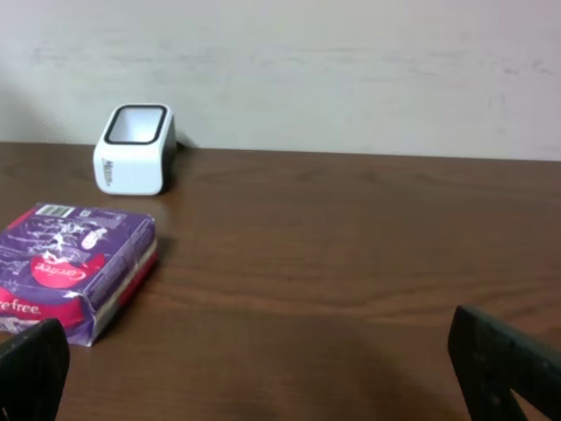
Suppose the barcode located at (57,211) is slid to the left in the camera's view while the gripper stays still. Relative to the gripper, is the barcode moving away from it or toward it?
[A] toward it [B] away from it
Answer: B
If the gripper sweeps from the far right of the camera view to the far left, does it pass the barcode after or before passing its current position?
[A] after [B] before
Answer: A
Which answer, right or left, is the true side of the gripper where the purple pack sits in the camera view?
[A] left [B] right
Answer: A
